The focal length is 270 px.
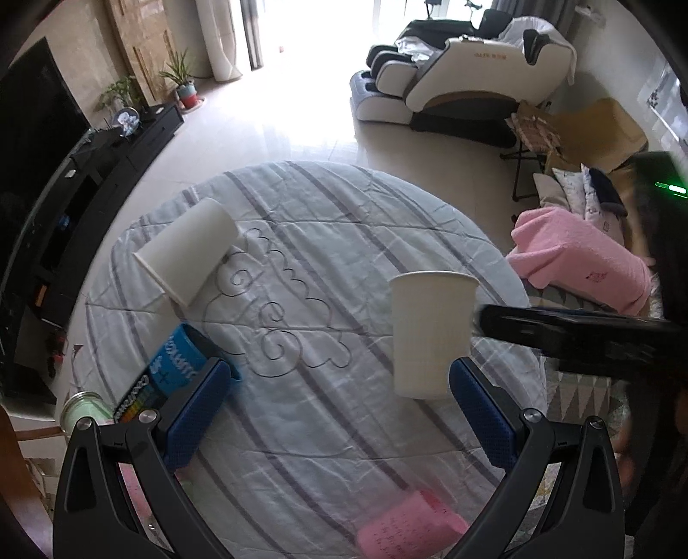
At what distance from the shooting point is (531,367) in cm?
20.8

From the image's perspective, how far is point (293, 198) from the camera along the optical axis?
272mm

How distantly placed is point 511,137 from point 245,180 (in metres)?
1.892

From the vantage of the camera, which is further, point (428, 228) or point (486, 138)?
point (486, 138)

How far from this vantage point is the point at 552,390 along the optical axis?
50.0cm

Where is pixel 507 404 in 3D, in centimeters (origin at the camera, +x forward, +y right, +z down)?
(7.0, 5.8, 4.1)

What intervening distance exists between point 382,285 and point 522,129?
146.8 cm

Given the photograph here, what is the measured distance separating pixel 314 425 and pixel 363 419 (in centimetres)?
4.0

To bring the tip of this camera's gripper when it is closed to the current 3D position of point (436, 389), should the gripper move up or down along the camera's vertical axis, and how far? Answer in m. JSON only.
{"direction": "down", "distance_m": 0.040}

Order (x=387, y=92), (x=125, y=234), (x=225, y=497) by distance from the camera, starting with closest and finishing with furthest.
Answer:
1. (x=225, y=497)
2. (x=125, y=234)
3. (x=387, y=92)

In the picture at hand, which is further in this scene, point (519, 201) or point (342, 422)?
point (519, 201)

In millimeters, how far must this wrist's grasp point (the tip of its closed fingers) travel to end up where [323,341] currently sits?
89

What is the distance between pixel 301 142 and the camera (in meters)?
1.328

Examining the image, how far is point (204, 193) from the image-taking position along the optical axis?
27.6cm

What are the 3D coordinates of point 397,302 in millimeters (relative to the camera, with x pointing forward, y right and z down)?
(187, 42, 14)

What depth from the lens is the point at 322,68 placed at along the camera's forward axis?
177.5 cm

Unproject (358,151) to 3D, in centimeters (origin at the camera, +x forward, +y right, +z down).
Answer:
(130.6, 11.2, -71.3)

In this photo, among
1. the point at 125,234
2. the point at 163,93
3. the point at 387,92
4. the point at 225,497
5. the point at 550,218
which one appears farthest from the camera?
the point at 163,93

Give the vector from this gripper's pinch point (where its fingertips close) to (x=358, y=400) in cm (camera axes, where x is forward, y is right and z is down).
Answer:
(7.0, 1.7, 6.1)

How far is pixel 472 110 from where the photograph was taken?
1161 mm

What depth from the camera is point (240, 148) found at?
1.312m

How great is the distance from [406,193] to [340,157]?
1151mm

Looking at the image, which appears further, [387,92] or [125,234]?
[387,92]

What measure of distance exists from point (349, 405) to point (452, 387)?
4.52 inches

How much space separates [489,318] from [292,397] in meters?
0.159

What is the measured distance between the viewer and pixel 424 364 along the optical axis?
171mm

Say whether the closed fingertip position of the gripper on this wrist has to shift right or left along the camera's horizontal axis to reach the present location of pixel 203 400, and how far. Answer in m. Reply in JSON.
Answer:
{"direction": "left", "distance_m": 0.050}
